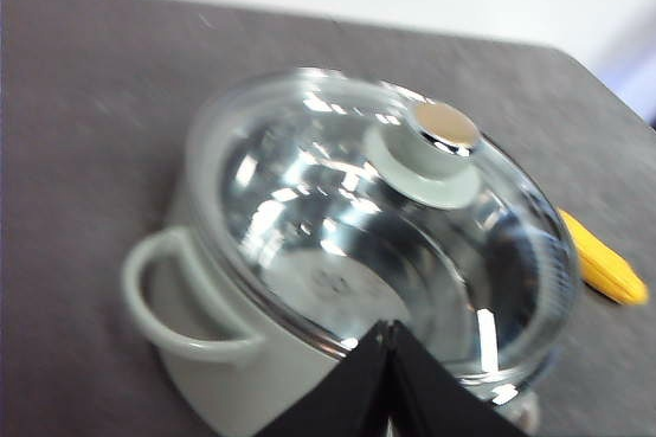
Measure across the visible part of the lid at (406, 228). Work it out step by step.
Real size ≈ 23.6 cm
Edges: (188, 178), (575, 268)
Size in pixels = sqrt((575 - 188)^2 + (268 - 178)^2) = 397 px
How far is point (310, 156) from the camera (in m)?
0.379
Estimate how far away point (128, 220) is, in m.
0.402
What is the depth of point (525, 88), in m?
0.874
